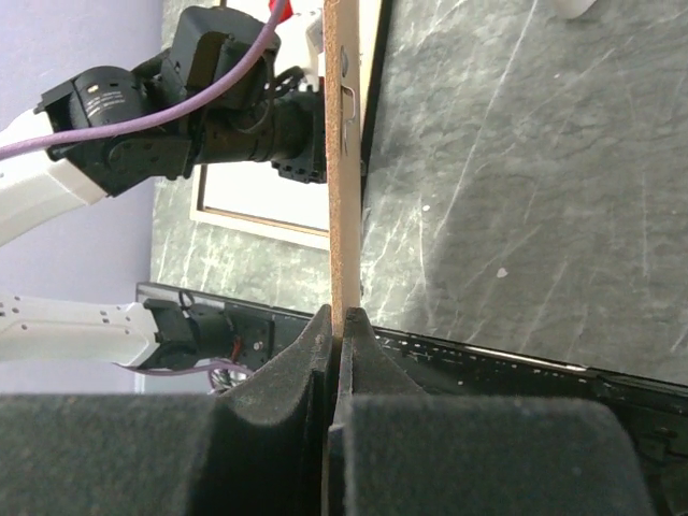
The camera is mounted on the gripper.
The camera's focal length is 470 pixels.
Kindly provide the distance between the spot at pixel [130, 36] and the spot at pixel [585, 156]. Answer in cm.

81.8cm

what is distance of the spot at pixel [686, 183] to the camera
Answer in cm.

33.7cm

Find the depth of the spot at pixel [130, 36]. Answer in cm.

85.2cm

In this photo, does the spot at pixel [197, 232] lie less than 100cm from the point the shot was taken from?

yes

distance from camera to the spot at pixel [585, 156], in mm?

384mm

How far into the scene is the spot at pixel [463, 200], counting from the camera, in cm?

45.7cm

